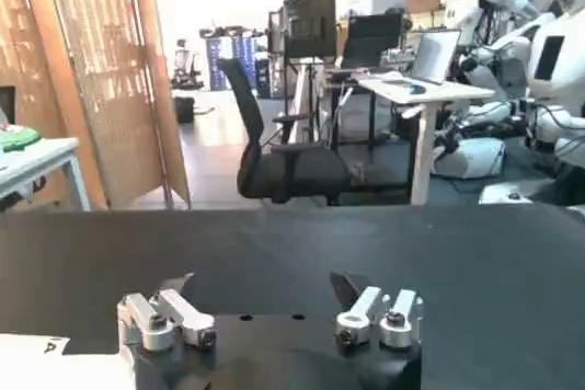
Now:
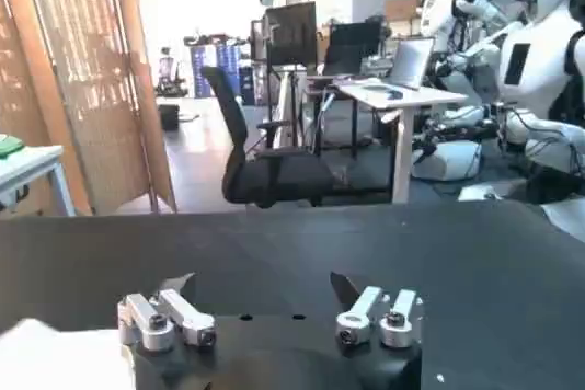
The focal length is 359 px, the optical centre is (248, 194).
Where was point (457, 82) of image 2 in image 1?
[482, 77]
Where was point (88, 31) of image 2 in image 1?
[105, 22]
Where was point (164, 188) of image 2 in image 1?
[179, 182]
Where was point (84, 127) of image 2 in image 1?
[100, 119]
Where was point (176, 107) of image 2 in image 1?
[192, 100]
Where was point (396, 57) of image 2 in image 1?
[417, 50]
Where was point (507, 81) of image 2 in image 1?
[538, 76]
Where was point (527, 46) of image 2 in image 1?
[561, 39]
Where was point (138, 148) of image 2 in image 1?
[153, 140]
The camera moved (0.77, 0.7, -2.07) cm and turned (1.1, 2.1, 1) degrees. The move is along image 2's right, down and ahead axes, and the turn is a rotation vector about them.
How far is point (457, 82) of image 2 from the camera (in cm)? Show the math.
In image 1: (482, 77)
Lens distortion: small
Corrected for the turn = (482, 77) rotated by (-1.1, -2.1, -1) degrees = (460, 83)
Parallax in x = 460 - 457 = 3 px, too small to triangulate
Estimated depth ≈ 227.2 cm
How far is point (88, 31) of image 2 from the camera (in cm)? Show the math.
In image 1: (105, 22)
Lens distortion: small
Corrected for the turn = (105, 22) rotated by (-1.1, -2.1, -1) degrees = (88, 30)
Parallax in y = 30 - 31 = -1 px, too small to triangulate
Estimated depth ≈ 216.1 cm
